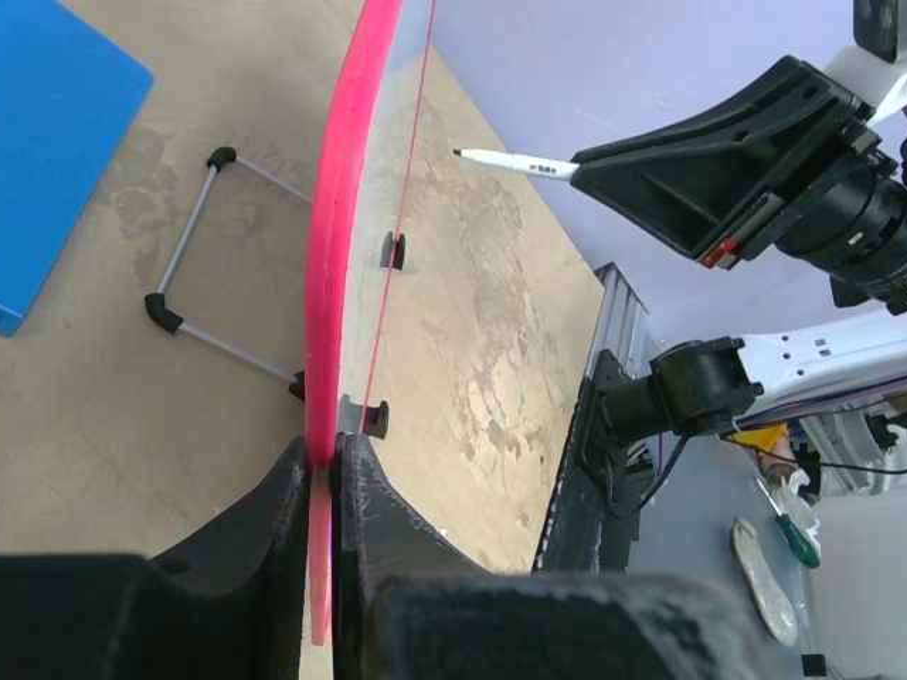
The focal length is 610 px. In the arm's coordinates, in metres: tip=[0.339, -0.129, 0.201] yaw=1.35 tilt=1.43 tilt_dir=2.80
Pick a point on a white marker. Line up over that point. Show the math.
White marker: at (546, 169)
Going straight down, the gripper lands at: (81, 570)
Error right in the image: about 0.145 m
Error up in the image: about 0.207 m
Image right, in the arm's axes = (cos(yaw), sin(yaw)) = (cos(1.35), sin(1.35)) = (0.219, 0.976)
Image up, in the arm's axes = (-sin(yaw), cos(yaw)) = (-0.976, 0.219)
Move = error right * image right + error up * image up = 0.145 * (0.219, 0.976) + 0.207 * (-0.976, 0.219) = (-0.170, 0.187) m
New position = tip + move = (0.339, -0.129) + (-0.170, 0.187) = (0.169, 0.058) m
Length of the move = sqrt((-0.170)^2 + 0.187^2) = 0.253 m
Lined up before the move (within 0.02 m)? 0.253 >= 0.02, so no
